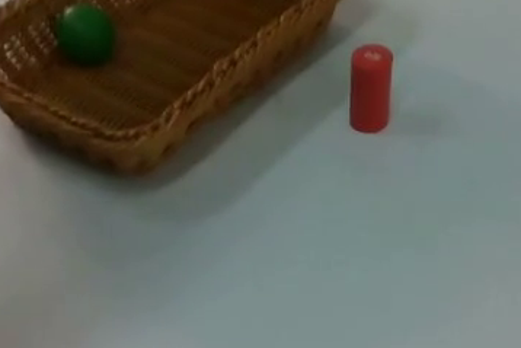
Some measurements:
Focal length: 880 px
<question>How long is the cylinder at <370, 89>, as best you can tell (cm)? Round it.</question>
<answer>about 7 centimeters</answer>
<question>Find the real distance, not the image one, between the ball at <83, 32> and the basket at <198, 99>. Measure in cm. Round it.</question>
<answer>about 14 centimeters</answer>
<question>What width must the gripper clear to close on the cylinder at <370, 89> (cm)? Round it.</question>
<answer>about 3 centimeters</answer>
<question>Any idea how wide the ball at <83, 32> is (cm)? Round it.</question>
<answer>about 4 centimeters</answer>
